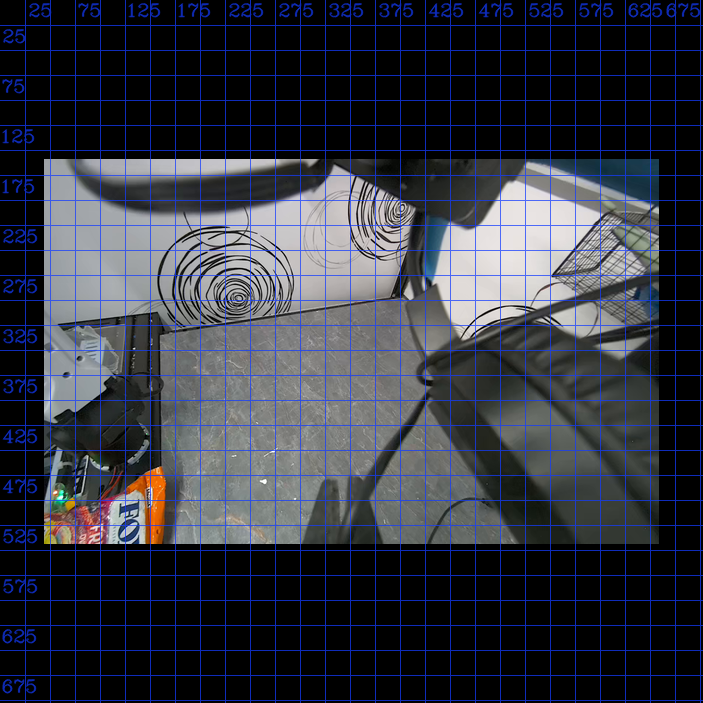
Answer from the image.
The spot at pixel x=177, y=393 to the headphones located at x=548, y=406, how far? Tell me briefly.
Close to 53.6 centimetres.

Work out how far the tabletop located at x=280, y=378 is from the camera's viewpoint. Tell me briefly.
Roughly 52.2 centimetres.

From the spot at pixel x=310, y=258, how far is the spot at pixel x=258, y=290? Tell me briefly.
Around 16.1 centimetres.

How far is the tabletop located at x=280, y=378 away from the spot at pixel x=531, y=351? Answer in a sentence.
My estimate is 48.0 centimetres.

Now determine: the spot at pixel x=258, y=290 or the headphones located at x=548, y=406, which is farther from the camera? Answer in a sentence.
The farther one is the spot at pixel x=258, y=290.

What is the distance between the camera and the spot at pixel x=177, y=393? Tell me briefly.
Close to 44.8 centimetres.

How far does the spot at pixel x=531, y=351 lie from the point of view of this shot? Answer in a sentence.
I'd say 9.9 centimetres.

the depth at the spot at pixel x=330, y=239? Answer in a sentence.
That's 66.0 centimetres.

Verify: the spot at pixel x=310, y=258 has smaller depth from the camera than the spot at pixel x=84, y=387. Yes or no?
No.

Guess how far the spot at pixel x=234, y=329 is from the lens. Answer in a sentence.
I'd estimate 58.3 centimetres.

